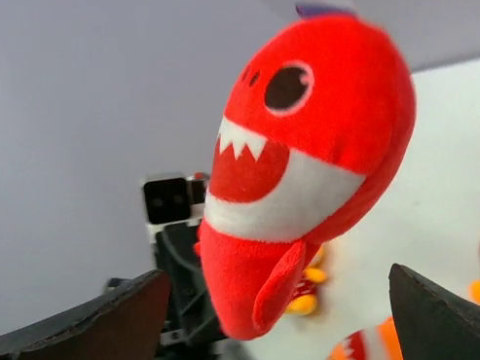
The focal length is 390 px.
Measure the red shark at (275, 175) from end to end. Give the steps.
Actual size ≈ 14.8 cm
Edge pixels: (202, 264), (389, 39)
Apparent size = √((389 - 202)² + (264 - 39)²) = 293 px
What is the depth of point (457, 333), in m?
0.088
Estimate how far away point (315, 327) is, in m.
0.681
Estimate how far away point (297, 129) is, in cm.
15.9
